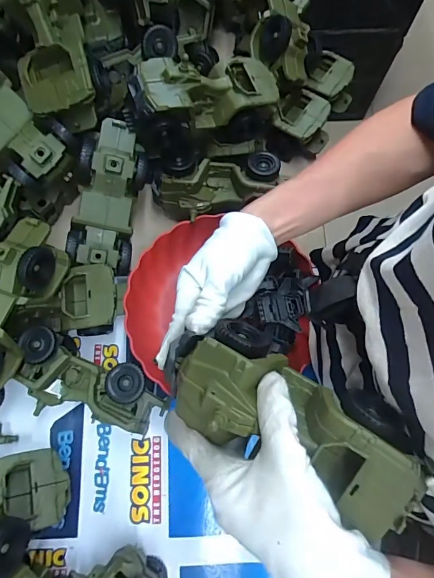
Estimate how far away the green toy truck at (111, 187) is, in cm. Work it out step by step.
Endpoints: (123, 121), (83, 265)
Actual span ≈ 18.9 cm
Span in the image = sqrt((123 - 83)^2 + (265 - 121)^2) = 149 px
Focal length ≈ 390 px
Distance = focal length * actual span / span in the image = 390 * 18.9 / 149 = 49.5 cm
